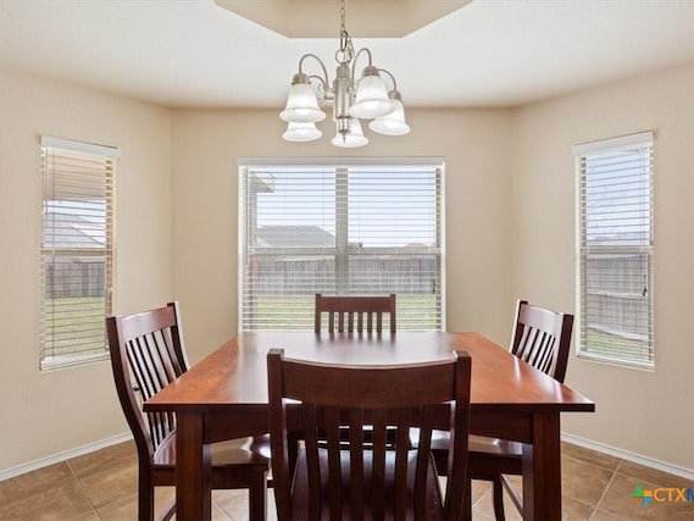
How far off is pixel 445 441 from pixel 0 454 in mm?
2469

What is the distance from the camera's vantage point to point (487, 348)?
1774 millimetres

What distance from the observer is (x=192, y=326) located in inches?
119

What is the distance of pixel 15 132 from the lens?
7.77 ft

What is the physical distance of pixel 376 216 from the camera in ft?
10.1

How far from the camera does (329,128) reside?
3.04 m

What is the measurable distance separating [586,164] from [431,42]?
4.63 feet

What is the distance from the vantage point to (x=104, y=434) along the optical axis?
2681mm

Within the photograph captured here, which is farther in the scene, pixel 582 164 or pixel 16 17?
pixel 582 164

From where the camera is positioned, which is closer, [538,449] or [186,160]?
[538,449]

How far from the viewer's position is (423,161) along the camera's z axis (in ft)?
9.88

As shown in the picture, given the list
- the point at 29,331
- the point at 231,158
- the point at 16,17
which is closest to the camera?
the point at 16,17

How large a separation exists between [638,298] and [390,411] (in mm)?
2241

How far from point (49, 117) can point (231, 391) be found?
233cm

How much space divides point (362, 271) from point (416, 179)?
0.80 metres

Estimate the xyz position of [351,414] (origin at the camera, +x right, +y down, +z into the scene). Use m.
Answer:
(0.01, 0.33, 0.89)

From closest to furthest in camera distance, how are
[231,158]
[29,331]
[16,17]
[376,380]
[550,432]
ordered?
1. [376,380]
2. [550,432]
3. [16,17]
4. [29,331]
5. [231,158]

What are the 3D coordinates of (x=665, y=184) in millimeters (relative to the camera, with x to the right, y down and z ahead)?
(1863, -443, 2398)

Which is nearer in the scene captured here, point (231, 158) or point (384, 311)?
point (384, 311)

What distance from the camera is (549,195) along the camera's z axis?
2.86 meters

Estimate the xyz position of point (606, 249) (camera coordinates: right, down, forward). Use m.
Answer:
(1.68, -0.07, 2.65)

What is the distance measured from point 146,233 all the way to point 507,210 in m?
2.63

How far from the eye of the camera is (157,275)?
296cm
